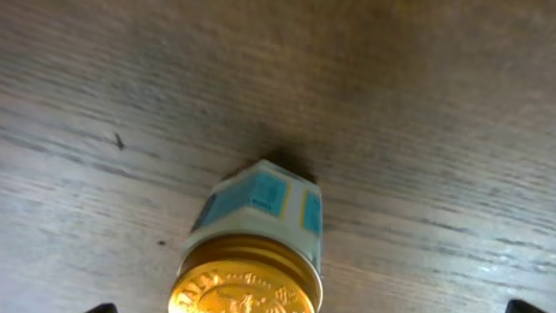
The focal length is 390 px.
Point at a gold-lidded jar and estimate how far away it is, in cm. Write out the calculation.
Position in the image: (246, 297)
Endpoints: (187, 242), (320, 283)
Size in the image = sqrt((320 - 187)^2 + (283 - 242)^2) = 139 px
True size ≈ 3.8 cm
Distance = focal length * true size / size in the image = 390 * 3.8 / 139 = 10.7 cm
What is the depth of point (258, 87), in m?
0.12
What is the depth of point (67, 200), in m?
0.15
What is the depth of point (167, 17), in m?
0.12
